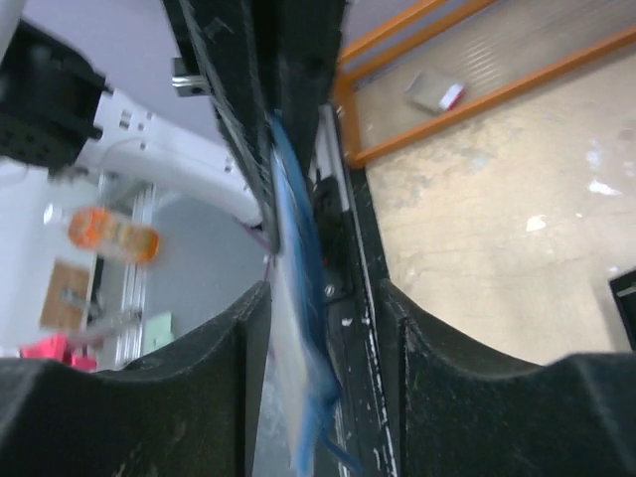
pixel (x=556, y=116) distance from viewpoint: 449 mm.
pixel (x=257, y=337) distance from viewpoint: 114 mm.
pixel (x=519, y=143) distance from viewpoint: 464 mm.
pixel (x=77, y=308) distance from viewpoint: 2554 mm.
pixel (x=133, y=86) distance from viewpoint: 646 mm.
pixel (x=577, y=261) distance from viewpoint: 388 mm.
